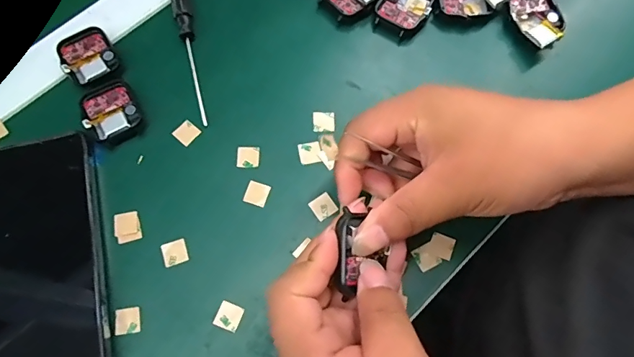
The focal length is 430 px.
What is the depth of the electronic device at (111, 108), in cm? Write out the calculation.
Opposite edges: (82, 127), (136, 100)
Real size ≈ 4.3 cm
Size in the image = sqrt((136 - 82)^2 + (127 - 100)^2) = 60 px
Depth = focal length * real size / size in the image = 430 * 4.3 / 60 = 30.8 cm
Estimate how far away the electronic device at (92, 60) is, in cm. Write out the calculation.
Opposite edges: (61, 69), (111, 44)
Real size ≈ 4.2 cm
Size in the image = sqrt((111 - 61)^2 + (69 - 44)^2) = 56 px
Depth = focal length * real size / size in the image = 430 * 4.2 / 56 = 32.2 cm
